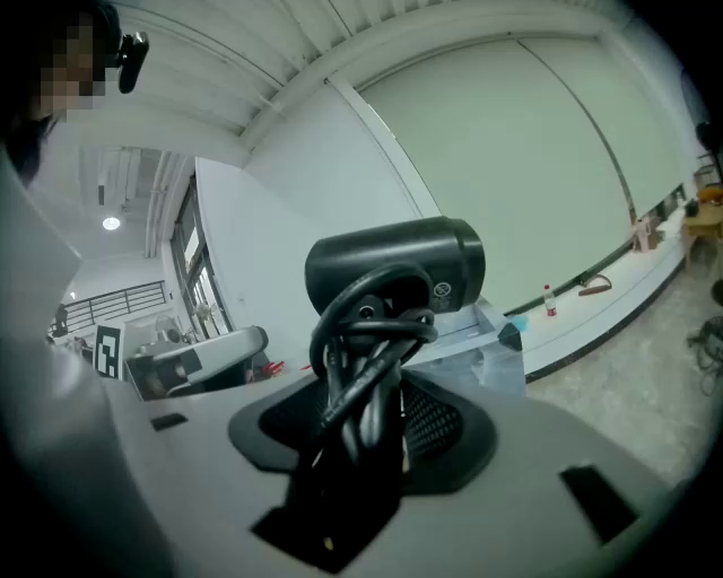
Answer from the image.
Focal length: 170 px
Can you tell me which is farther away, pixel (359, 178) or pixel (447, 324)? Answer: Pixel (359, 178).
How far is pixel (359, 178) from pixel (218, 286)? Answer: 2192 mm.
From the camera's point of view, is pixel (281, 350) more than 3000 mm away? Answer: No.
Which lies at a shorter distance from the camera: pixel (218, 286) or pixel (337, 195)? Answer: Pixel (337, 195).
